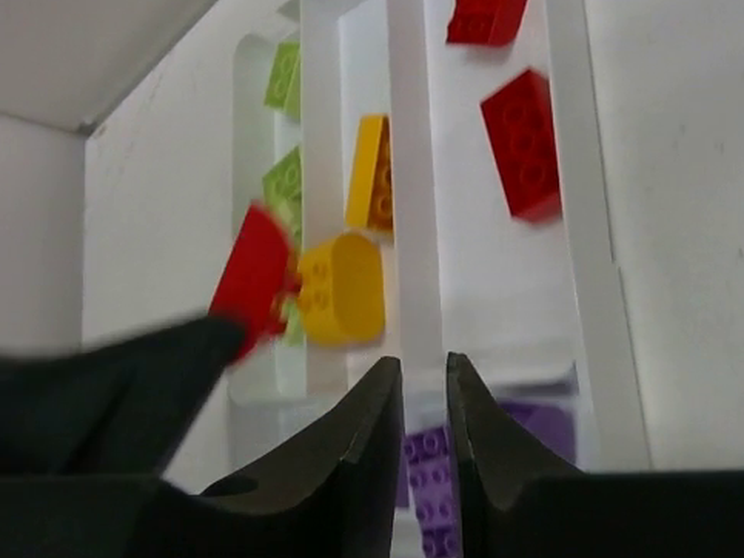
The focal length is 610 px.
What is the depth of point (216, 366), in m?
0.20
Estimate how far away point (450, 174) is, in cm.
33.1
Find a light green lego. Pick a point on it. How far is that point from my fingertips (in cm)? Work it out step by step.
Where the fingertips would meet: at (423, 368), depth ≈ 14.9 cm
Light green lego: at (282, 96), depth ≈ 41.6 cm
Ahead = object depth - fingertip depth = 41.6 - 14.9 = 26.7 cm
Right of the fingertips ≈ -10.6 cm
Down from the fingertips ≈ -15.2 cm
Total distance = sqrt(ahead^2 + right^2 + down^2) = sqrt(26.7^2 + (-10.6)^2 + (-15.2)^2) = 32.5 cm
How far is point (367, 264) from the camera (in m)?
0.35
